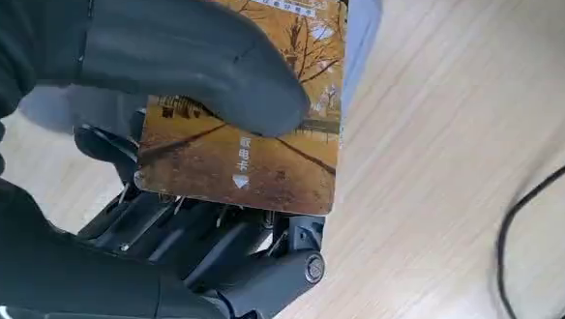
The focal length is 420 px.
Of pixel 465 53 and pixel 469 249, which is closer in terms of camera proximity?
pixel 465 53

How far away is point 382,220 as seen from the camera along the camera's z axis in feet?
0.804

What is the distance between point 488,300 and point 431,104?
0.185 meters

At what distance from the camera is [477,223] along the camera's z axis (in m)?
0.271

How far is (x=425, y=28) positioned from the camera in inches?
7.80

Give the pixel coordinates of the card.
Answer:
[278,168]

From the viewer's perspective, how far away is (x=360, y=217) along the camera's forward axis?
0.239 meters

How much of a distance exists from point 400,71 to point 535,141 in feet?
0.370

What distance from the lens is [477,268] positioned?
29.2 cm

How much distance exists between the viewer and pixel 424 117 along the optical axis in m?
0.220

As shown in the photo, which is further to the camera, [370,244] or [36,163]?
[370,244]

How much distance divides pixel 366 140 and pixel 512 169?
0.110 meters

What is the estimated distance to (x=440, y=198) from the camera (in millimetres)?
251

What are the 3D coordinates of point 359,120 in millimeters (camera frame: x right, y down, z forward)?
(38, -19, 209)

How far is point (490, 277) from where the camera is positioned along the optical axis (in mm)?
301

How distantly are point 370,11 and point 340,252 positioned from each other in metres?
0.136

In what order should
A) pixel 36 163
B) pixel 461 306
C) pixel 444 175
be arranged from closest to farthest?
pixel 36 163, pixel 444 175, pixel 461 306

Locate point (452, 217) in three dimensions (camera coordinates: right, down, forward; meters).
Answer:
(0.108, 0.037, 0.261)
